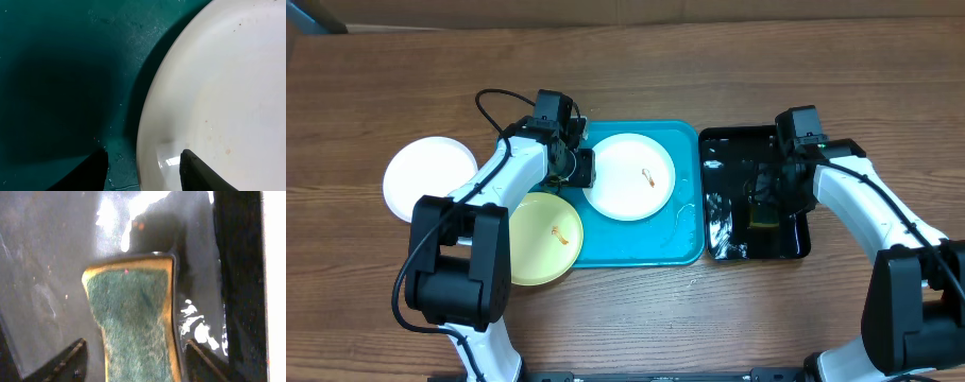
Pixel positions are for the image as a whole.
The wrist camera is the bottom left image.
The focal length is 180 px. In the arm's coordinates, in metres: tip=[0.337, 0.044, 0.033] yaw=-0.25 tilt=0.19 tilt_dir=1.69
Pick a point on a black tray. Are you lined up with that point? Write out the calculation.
Black tray: pixel (34, 267)
Going straight down, the gripper lands at: (139, 317)
Error right in the image: about -0.075 m
Error up in the image: about 0.036 m
Image right, in the arm's axes = (cos(yaw), sin(yaw)) = (cos(-0.25), sin(-0.25)) = (0.969, -0.247)
Image up, in the arm's axes = (-sin(yaw), cos(yaw)) = (0.247, 0.969)
Move = error right * image right + error up * image up = -0.075 * (0.969, -0.247) + 0.036 * (0.247, 0.969) = (-0.064, 0.053) m
Target = tip + move = (0.337, 0.044) + (-0.064, 0.053) = (0.273, 0.097) m
Distance to move = sqrt((-0.064)^2 + 0.053^2) = 0.083 m
Lined up (within 0.02 m)? 0.083 >= 0.02, so no
